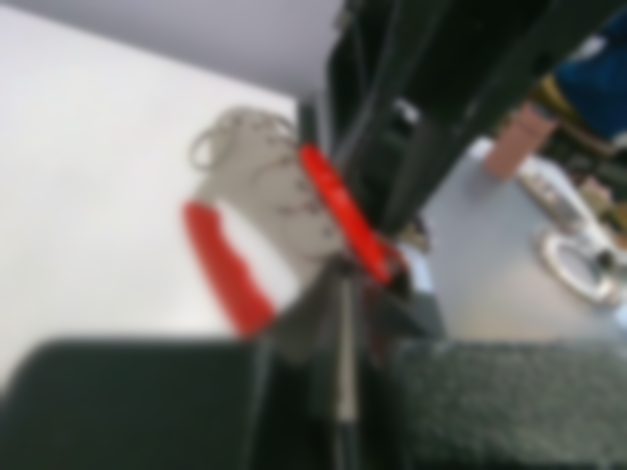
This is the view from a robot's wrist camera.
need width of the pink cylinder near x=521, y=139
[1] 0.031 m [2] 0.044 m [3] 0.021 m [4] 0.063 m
4
